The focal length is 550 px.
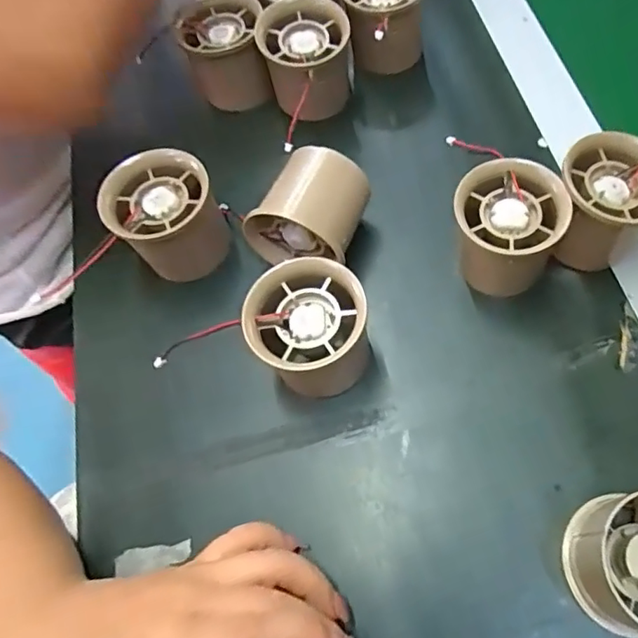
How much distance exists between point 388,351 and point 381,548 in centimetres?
9.6

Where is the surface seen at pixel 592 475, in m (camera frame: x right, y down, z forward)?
(0.129, 0.074, 0.247)

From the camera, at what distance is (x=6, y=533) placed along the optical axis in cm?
25.4

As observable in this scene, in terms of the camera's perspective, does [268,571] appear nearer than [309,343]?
Yes

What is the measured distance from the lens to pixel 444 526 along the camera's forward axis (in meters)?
0.25

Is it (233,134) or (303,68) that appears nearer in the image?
(303,68)

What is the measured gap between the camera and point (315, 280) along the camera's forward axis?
263mm

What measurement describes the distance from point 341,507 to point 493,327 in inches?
4.76

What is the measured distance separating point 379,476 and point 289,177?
0.519 ft

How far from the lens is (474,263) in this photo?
10.60 inches

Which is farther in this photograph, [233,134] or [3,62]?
[233,134]

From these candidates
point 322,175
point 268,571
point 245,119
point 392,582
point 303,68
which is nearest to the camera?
point 268,571

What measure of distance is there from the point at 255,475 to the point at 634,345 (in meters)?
0.20

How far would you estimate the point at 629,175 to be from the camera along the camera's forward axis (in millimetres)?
260

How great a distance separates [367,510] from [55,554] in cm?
13.1

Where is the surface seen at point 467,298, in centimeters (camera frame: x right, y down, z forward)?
(8.4, -1.2, 29.8)

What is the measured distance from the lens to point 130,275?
0.36m

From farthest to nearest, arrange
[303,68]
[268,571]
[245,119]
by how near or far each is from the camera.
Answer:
[245,119] > [303,68] > [268,571]

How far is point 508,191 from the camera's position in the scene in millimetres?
267

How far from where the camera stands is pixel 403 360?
0.951 ft

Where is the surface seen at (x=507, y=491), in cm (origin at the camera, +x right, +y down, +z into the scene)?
(8.9, 8.1, 25.2)

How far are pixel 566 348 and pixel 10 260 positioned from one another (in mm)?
498

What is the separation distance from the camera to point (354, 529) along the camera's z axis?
0.26 m
